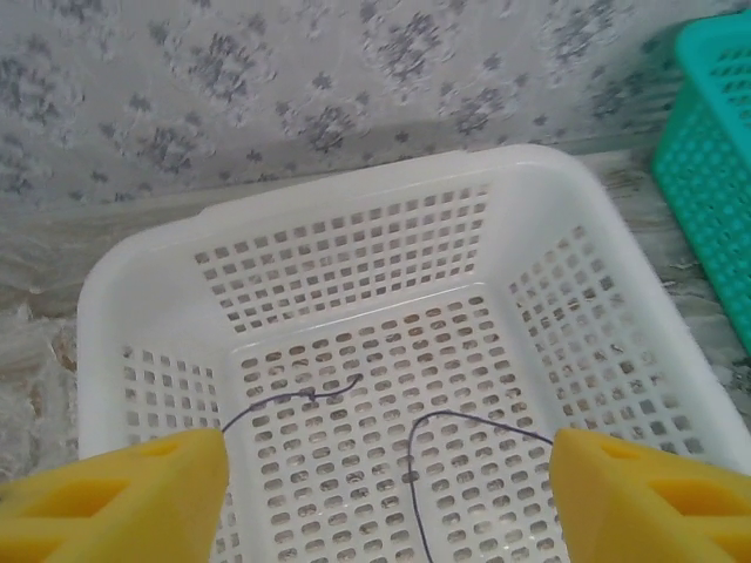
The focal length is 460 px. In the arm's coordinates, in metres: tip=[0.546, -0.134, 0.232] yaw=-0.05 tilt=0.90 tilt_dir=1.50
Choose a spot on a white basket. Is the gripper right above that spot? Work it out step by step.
White basket: pixel (481, 282)
Spot straight below the gripper: (377, 489)
Error right in the image ≈ 0.072 m
Error up in the image ≈ 0.133 m
Image right, in the arm's axes = (cos(yaw), sin(yaw)) = (cos(-0.05), sin(-0.05)) = (0.999, -0.050)
Image up, in the arm's axes = (-sin(yaw), cos(yaw)) = (0.050, 0.999)
Move = error right × image right + error up × image up = 0.072 × (0.999, -0.050) + 0.133 × (0.050, 0.999) = (0.079, 0.129) m
New position = tip + move = (0.546, -0.134) + (0.079, 0.129) = (0.625, -0.005) m
Distance to move = √(0.079² + 0.129²) = 0.151 m
Lined up (within 0.02 m)? 0.151 ≥ 0.02, so no
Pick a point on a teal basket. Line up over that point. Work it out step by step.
Teal basket: pixel (702, 158)
Spot straight below the gripper: (377, 489)
Error right in the image ≈ 0.211 m
Error up in the image ≈ 0.196 m
Image right, in the arm's axes = (cos(yaw), sin(yaw)) = (cos(-0.05), sin(-0.05)) = (0.999, -0.050)
Image up, in the arm's axes = (-sin(yaw), cos(yaw)) = (0.050, 0.999)
Move = error right × image right + error up × image up = 0.211 × (0.999, -0.050) + 0.196 × (0.050, 0.999) = (0.221, 0.185) m
New position = tip + move = (0.546, -0.134) + (0.221, 0.185) = (0.767, 0.051) m
Distance to move = √(0.221² + 0.185²) = 0.288 m
Lined up already (within 0.02 m)? 0.288 ≥ 0.02, so no
